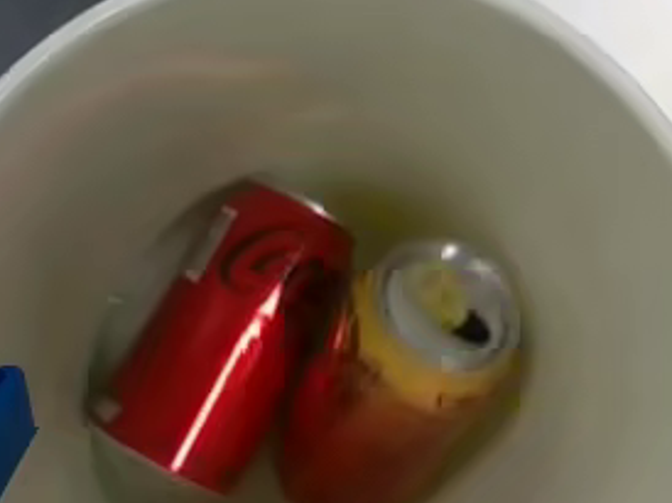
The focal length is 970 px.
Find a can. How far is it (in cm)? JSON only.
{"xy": [413, 354], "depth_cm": 31.9}
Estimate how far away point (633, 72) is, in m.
0.523
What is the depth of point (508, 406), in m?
0.356
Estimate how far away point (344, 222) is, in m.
0.405
